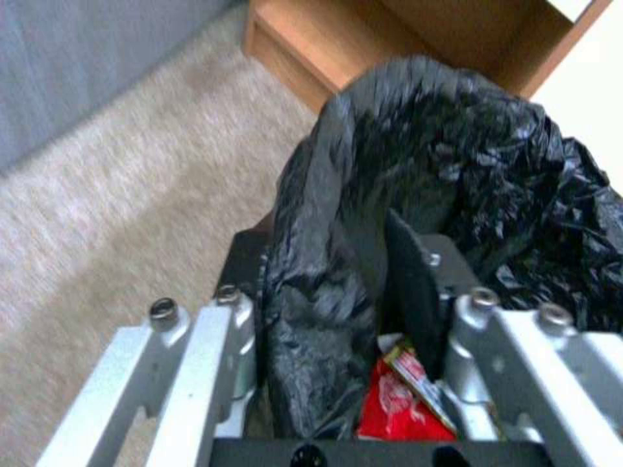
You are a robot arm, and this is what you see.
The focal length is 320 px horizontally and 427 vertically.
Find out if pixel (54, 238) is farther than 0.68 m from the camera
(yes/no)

no

